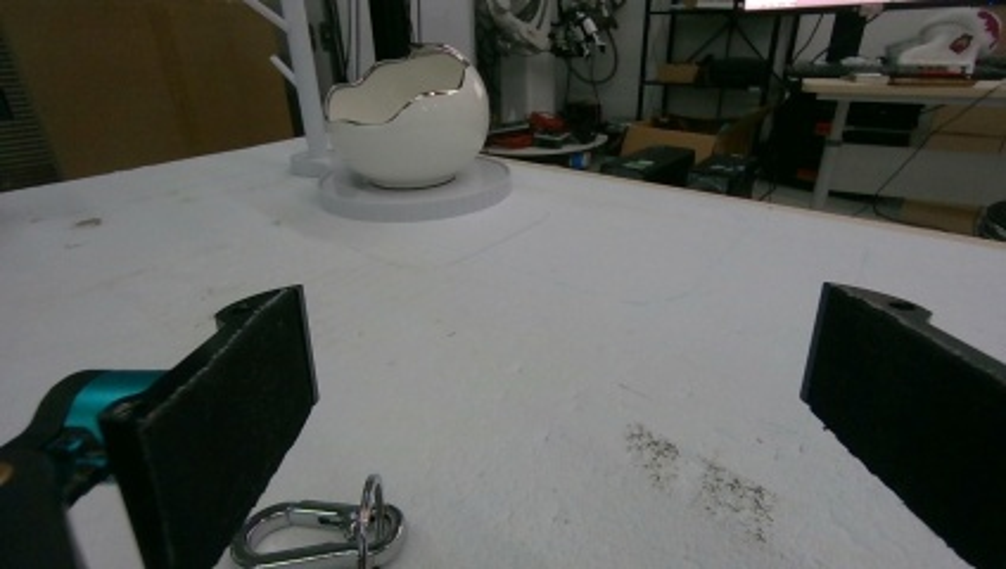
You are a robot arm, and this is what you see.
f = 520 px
the white egg-shaped bowl at (406, 117) measured width (centimetres): 12.3
the clip at (368, 522) depth value (centimetres): 15.0
